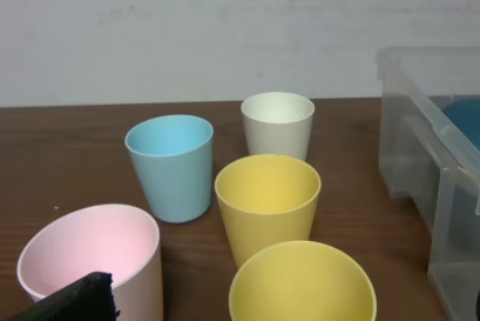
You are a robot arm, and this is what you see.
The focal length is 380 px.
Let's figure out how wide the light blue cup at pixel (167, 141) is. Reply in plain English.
The span of the light blue cup at pixel (167, 141) from edge to edge is 0.066 metres.
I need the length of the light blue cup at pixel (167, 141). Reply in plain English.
Based on the photo, the length of the light blue cup at pixel (167, 141) is estimated at 0.099 metres.
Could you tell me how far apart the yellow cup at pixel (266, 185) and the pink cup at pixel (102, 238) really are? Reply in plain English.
A straight line from the yellow cup at pixel (266, 185) to the pink cup at pixel (102, 238) would be 0.128 metres long.
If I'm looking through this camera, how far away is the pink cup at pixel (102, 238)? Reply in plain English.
From where the picture was taken, the pink cup at pixel (102, 238) is about 0.259 metres away.
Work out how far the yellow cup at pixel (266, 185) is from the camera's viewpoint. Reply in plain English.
The z-distance from the camera to the yellow cup at pixel (266, 185) is 0.318 metres.
